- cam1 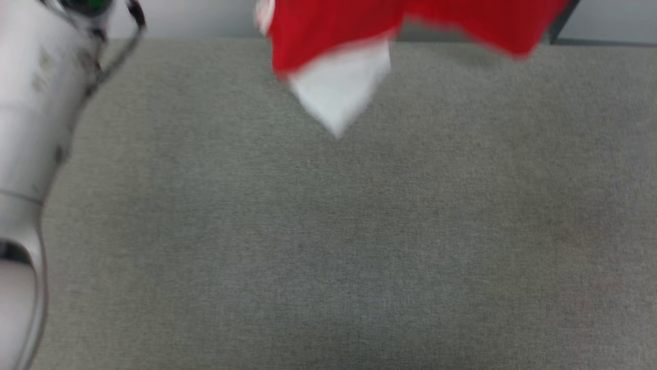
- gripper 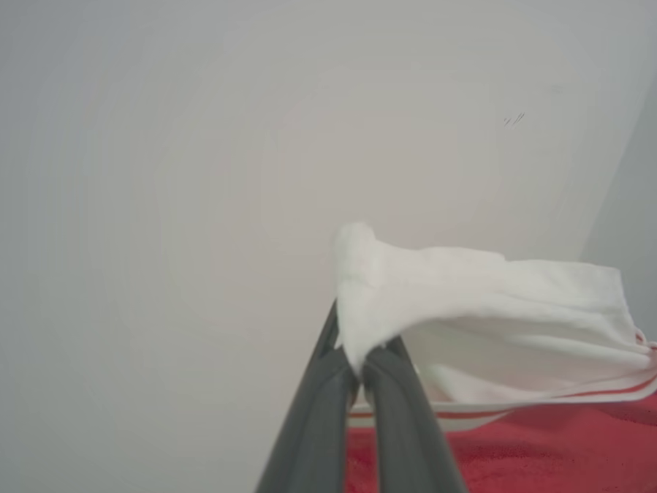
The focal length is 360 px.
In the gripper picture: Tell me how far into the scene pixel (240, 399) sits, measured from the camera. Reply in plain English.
18.5 inches, roughly.
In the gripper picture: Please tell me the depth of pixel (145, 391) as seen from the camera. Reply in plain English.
Around 17.2 inches.
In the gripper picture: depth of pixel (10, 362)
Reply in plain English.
Maybe 15.6 inches.
